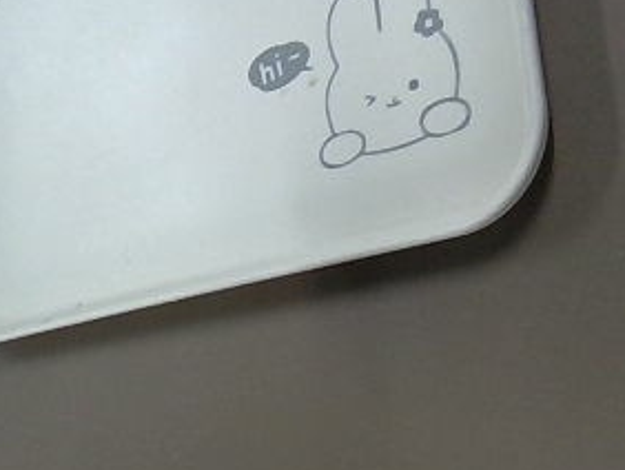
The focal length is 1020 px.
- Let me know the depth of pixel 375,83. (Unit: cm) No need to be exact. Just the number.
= 36
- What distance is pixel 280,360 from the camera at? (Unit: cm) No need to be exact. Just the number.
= 37
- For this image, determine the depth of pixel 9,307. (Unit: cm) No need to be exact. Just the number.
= 46
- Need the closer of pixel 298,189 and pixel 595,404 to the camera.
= pixel 595,404
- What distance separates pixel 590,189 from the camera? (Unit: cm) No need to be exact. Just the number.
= 31
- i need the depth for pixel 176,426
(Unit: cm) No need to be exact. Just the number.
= 40
